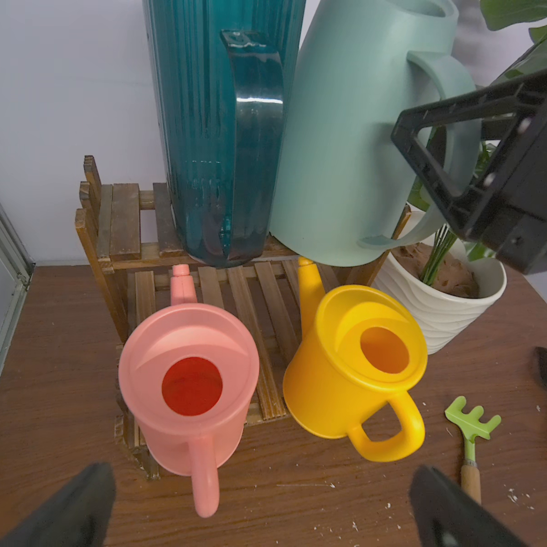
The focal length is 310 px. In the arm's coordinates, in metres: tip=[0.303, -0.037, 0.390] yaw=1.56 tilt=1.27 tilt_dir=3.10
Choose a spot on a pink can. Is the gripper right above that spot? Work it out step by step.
Pink can: pixel (190, 378)
Where the gripper would land: below the image
Gap right in the image ≈ -0.038 m
Gap up in the image ≈ 0.084 m
Image right, in the arm's axes = (cos(yaw), sin(yaw)) = (cos(1.56), sin(1.56)) = (0.011, 1.000)
Image up, in the arm's axes = (-sin(yaw), cos(yaw)) = (-1.000, 0.011)
Move = gap right × image right + gap up × image up = -0.038 × (0.011, 1.000) + 0.084 × (-1.000, 0.011) = (-0.084, -0.037) m
Goal = tip + move = (0.303, -0.037) + (-0.084, -0.037) = (0.219, -0.074) m
Length of the move = √((-0.084)² + (-0.037)²) = 0.092 m
Lined up (within 0.02 m)? 0.092 ≥ 0.02, so no
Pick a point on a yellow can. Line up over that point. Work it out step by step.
Yellow can: pixel (356, 360)
Where the gripper would land: below the image
Gap right in the image ≈ 0.086 m
Gap up in the image ≈ 0.102 m
Image right, in the arm's axes = (cos(yaw), sin(yaw)) = (cos(1.56), sin(1.56)) = (0.011, 1.000)
Image up, in the arm's axes = (-sin(yaw), cos(yaw)) = (-1.000, 0.011)
Move = gap right × image right + gap up × image up = 0.086 × (0.011, 1.000) + 0.102 × (-1.000, 0.011) = (-0.101, 0.087) m
Goal = tip + move = (0.303, -0.037) + (-0.101, 0.087) = (0.202, 0.050) m
Length of the move = √((-0.101)² + 0.087²) = 0.133 m
Lined up before moving (within 0.02 m)? 0.133 ≥ 0.02, so no
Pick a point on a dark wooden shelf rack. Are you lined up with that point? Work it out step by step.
Dark wooden shelf rack: pixel (123, 222)
Where the gripper would land: below the image
Gap right in the image ≈ -0.117 m
Gap up in the image ≈ 0.210 m
Image right, in the arm's axes = (cos(yaw), sin(yaw)) = (cos(1.56), sin(1.56)) = (0.011, 1.000)
Image up, in the arm's axes = (-sin(yaw), cos(yaw)) = (-1.000, 0.011)
Move = gap right × image right + gap up × image up = -0.117 × (0.011, 1.000) + 0.210 × (-1.000, 0.011) = (-0.211, -0.115) m
Goal = tip + move = (0.303, -0.037) + (-0.211, -0.115) = (0.092, -0.152) m
Length of the move = √((-0.211)² + (-0.115)²) = 0.240 m
Lined up (within 0.02 m)? 0.240 ≥ 0.02, so no
